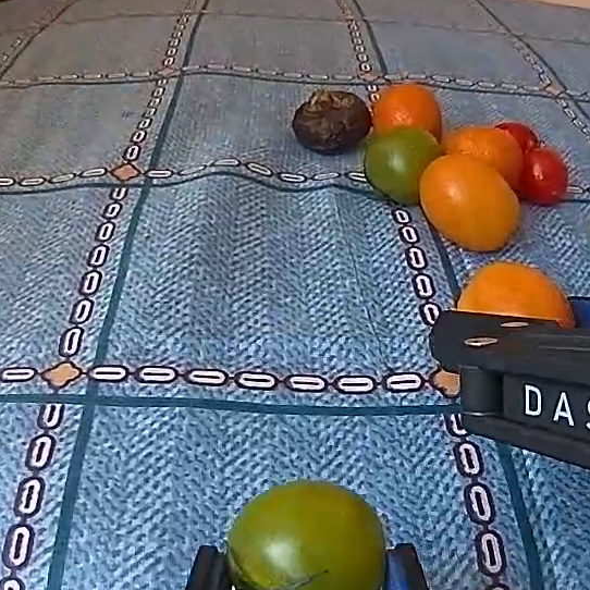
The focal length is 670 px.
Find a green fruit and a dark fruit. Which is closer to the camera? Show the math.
Green fruit: at (303, 548), depth ≈ 11.1 cm
Dark fruit: at (333, 120), depth ≈ 30.8 cm
Depths: 11.1 < 30.8
Closer to the camera: green fruit
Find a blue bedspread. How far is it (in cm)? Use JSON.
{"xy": [68, 302], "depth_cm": 23.7}
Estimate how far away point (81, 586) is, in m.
0.161
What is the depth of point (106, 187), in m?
0.288
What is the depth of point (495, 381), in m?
0.133
